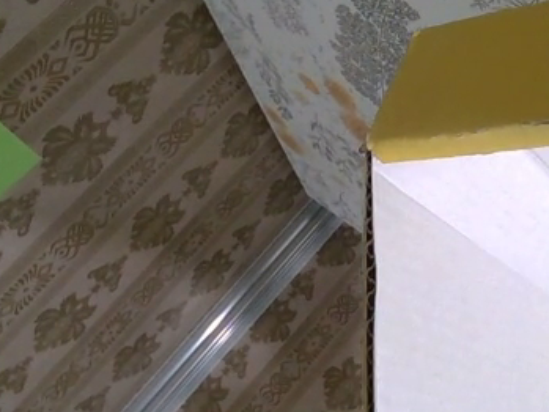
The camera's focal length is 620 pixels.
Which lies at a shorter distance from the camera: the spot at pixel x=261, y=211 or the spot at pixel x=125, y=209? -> spot at pixel x=125, y=209
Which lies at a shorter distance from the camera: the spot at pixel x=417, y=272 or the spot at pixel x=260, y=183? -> spot at pixel x=417, y=272
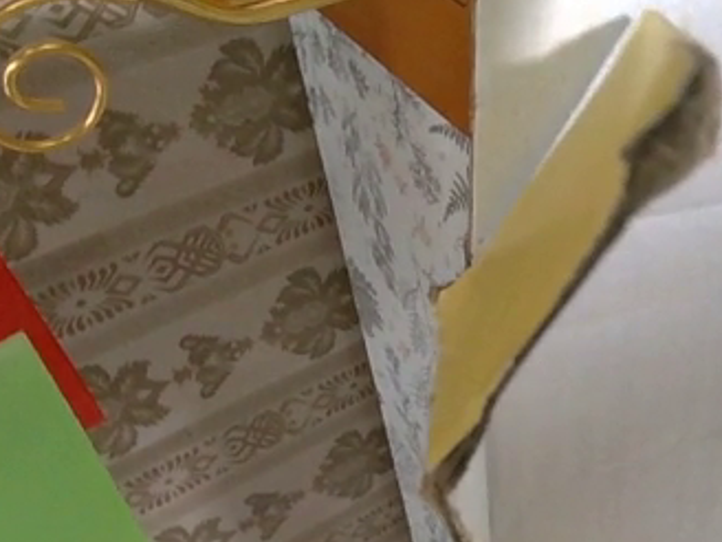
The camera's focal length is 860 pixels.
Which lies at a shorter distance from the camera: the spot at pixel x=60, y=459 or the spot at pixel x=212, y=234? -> spot at pixel x=60, y=459
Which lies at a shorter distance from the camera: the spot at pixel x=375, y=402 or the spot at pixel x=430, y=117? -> spot at pixel x=430, y=117
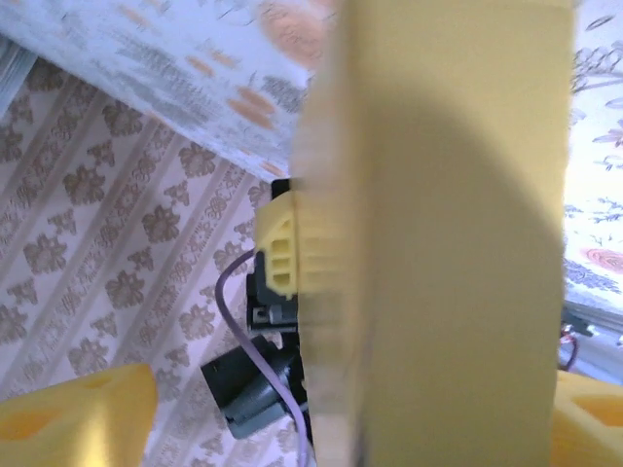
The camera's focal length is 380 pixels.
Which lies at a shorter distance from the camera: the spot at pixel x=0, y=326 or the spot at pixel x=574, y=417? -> spot at pixel x=574, y=417
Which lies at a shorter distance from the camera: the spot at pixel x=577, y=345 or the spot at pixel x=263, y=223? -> spot at pixel x=263, y=223
